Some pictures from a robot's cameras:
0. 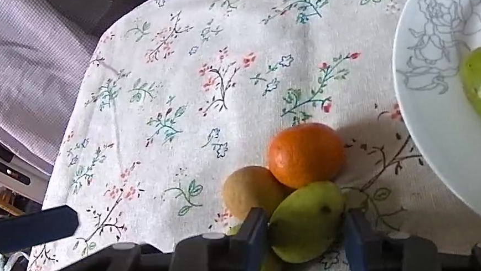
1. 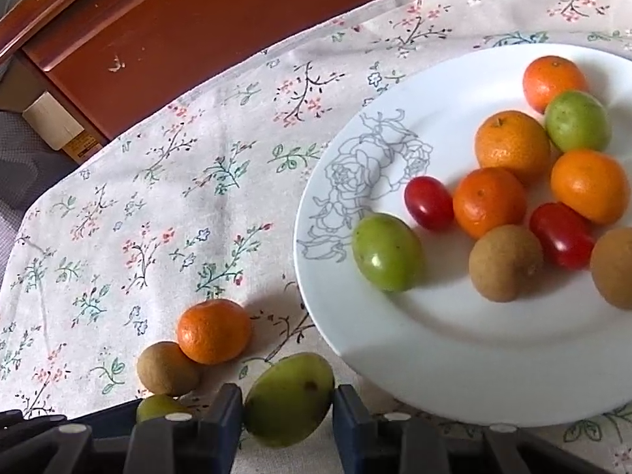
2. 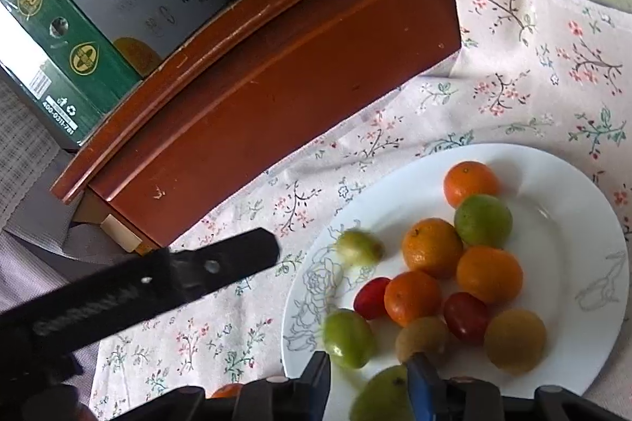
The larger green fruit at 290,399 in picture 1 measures 3 cm across.
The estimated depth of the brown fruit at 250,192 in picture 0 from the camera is 18 cm.
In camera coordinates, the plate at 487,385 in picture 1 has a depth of 15 cm.
